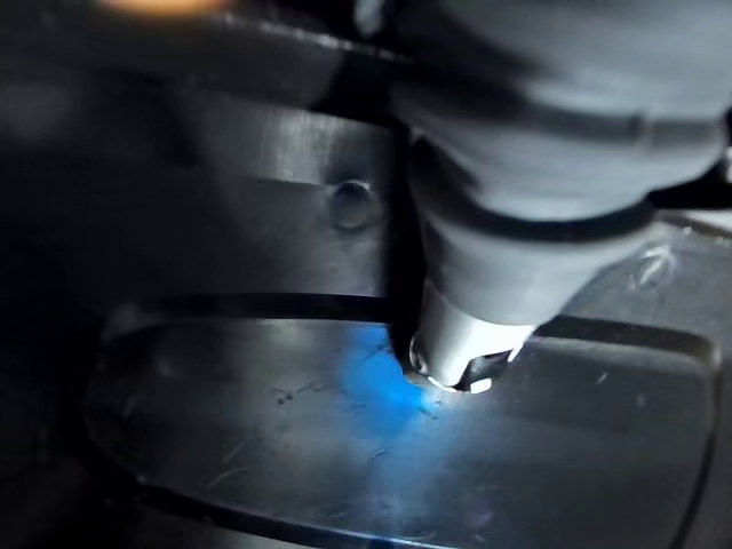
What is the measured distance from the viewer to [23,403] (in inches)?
6.03

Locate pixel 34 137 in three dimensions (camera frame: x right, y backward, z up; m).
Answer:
(-0.151, -0.151, 0.065)

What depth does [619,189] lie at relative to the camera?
6.7 centimetres

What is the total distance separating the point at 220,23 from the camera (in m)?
0.074

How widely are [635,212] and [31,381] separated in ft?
0.741

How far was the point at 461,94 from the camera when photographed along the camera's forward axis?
56mm

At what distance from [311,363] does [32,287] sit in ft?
0.382

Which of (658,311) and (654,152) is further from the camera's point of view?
(658,311)

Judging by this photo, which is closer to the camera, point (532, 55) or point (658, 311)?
point (532, 55)

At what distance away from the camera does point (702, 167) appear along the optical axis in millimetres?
72

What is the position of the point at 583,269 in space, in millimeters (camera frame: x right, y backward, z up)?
(41, -69, 3)

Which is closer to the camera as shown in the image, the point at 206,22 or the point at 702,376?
the point at 206,22

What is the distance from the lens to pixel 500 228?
0.066 m

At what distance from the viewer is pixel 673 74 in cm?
6.2

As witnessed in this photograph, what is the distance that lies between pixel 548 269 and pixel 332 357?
87mm

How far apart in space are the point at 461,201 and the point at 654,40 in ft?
0.121

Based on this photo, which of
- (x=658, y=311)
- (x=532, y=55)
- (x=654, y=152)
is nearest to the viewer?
(x=532, y=55)

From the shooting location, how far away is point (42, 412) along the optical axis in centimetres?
16.1

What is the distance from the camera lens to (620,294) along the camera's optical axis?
4.95 inches

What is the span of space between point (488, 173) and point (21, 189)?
0.174 metres

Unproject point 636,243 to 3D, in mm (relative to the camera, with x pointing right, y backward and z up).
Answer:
(49, -66, 8)

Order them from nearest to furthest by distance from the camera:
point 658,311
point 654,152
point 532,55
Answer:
1. point 532,55
2. point 654,152
3. point 658,311

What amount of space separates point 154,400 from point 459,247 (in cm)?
15.1
